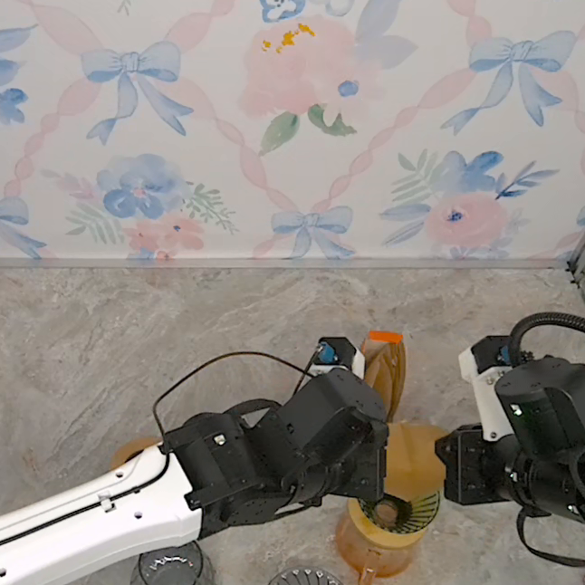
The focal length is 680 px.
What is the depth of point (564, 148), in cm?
110.8
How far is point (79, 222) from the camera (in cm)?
122.4
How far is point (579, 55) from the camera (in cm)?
98.1
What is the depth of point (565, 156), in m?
1.115
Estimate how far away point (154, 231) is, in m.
1.231
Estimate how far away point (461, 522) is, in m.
0.936
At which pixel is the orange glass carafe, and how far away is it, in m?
(371, 551), 0.834 m
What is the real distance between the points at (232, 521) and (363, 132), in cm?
78.3
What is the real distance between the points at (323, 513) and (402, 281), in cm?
48.9
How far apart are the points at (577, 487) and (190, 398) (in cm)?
66.2
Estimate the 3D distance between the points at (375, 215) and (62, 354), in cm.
60.0
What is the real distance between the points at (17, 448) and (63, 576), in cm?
58.5
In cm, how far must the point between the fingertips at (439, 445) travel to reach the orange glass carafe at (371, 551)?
20.8
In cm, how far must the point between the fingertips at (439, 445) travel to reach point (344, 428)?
22.9
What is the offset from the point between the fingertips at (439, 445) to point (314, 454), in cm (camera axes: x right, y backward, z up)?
-15.3, 17.0, 2.1
